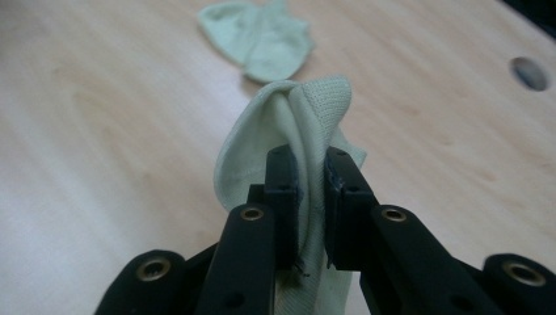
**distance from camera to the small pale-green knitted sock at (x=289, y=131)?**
10.8 cm

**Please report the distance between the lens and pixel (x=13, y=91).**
21.5 cm

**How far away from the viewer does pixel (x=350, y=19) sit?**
31.5 cm

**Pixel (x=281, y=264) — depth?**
8.0 cm

